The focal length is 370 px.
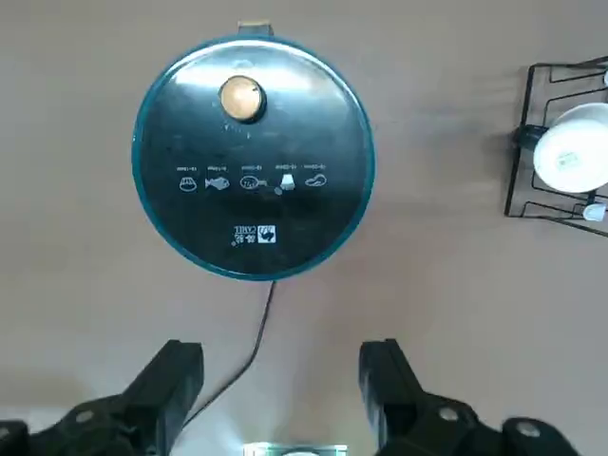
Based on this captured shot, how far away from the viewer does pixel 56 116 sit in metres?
0.559

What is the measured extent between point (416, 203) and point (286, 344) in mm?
330

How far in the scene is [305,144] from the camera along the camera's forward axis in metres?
0.310

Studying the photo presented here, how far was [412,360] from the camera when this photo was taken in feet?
2.158

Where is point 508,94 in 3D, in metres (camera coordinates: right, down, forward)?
(0.302, -0.206, 0.546)

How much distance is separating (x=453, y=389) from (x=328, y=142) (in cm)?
57.6

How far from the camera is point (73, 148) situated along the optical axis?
570mm

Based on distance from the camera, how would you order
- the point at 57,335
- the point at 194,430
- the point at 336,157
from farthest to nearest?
the point at 194,430 → the point at 57,335 → the point at 336,157

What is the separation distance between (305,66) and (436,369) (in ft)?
1.904

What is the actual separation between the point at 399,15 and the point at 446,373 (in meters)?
0.599

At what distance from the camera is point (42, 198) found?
59.0cm

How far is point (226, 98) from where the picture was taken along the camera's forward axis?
0.282 m

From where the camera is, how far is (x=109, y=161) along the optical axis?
575 mm

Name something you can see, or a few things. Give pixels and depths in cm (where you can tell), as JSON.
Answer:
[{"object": "tan knob", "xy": [241, 99], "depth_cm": 28.2}, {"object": "black wire rack", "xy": [526, 103]}, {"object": "green air fryer", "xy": [254, 156], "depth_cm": 31.1}]

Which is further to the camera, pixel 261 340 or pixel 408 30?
pixel 261 340

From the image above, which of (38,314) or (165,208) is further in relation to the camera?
(38,314)

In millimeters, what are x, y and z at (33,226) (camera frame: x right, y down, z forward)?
(-452, -9, 602)

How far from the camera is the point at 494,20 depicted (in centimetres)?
52.2
